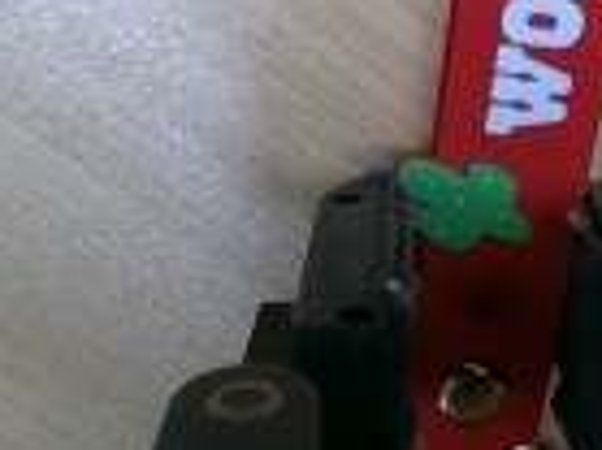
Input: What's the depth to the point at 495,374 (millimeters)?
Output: approximately 93 mm
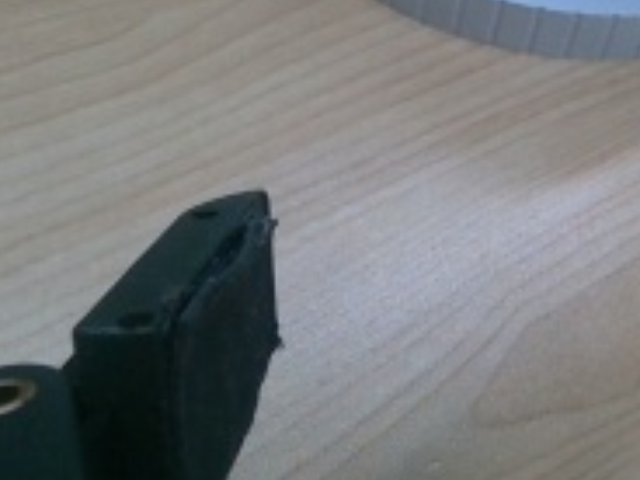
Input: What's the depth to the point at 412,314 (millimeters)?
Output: approximately 155 mm
